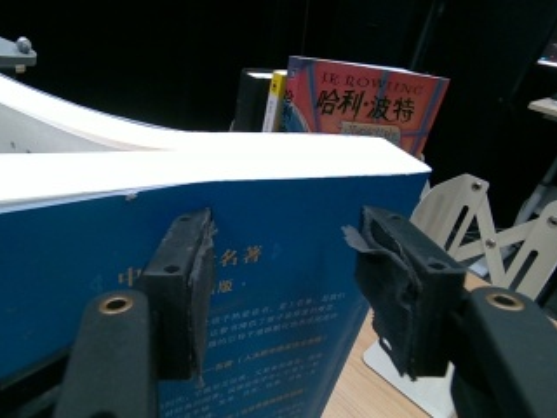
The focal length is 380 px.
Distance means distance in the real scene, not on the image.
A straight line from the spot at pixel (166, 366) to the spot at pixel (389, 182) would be 10.6 cm long.
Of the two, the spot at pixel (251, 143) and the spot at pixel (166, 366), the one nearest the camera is the spot at pixel (166, 366).
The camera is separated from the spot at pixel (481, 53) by 157.6 cm.
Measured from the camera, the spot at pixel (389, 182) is 14.5 cm away.
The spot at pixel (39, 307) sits 10.1 cm from the camera.
